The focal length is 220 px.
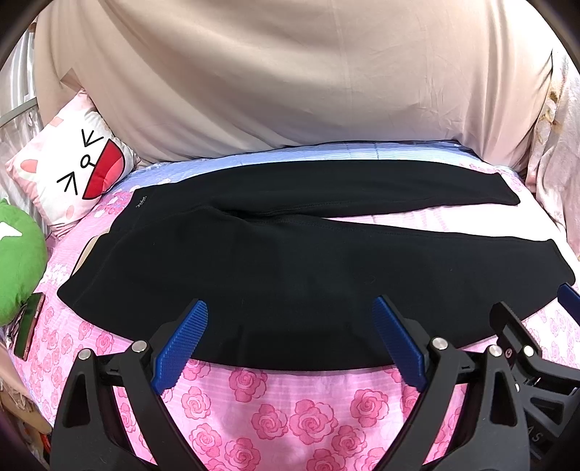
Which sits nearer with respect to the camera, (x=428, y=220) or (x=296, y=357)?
(x=296, y=357)

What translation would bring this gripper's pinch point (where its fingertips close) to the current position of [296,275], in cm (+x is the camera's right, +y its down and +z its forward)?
(0.9, 0.8, 10.8)

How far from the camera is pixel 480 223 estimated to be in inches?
11.03

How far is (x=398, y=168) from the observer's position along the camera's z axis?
0.398 m

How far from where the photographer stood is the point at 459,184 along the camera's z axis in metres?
0.347

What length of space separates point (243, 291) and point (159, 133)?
515 millimetres

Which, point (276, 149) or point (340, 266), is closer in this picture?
point (340, 266)

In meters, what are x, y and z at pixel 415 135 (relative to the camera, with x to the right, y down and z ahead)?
(0.321, -0.253, 0.454)

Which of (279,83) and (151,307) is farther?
(279,83)

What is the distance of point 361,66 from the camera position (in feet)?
1.011

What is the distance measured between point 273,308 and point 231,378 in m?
0.081

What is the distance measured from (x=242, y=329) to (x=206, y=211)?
0.602ft

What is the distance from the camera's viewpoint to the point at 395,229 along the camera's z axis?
27.8 cm

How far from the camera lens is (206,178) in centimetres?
42.3

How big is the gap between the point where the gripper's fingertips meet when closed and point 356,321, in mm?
101

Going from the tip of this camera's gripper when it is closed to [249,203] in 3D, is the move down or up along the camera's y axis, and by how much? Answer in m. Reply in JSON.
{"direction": "up", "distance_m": 0.082}

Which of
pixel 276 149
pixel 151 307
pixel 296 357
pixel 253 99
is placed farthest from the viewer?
pixel 276 149

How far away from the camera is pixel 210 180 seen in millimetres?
413

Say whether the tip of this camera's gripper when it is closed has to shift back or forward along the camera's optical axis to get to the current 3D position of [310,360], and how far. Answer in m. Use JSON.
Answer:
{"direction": "forward", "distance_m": 0.041}

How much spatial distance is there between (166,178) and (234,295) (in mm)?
448

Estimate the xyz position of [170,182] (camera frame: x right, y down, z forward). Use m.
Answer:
(-0.269, -0.121, 0.447)

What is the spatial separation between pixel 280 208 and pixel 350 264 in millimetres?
128

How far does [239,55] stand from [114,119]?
1.450 ft

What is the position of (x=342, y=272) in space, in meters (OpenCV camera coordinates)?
(0.058, 0.040, 0.235)

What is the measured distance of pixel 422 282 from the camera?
21.2cm

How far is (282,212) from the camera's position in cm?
31.1

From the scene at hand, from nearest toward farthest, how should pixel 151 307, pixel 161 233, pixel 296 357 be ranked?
pixel 296 357
pixel 151 307
pixel 161 233
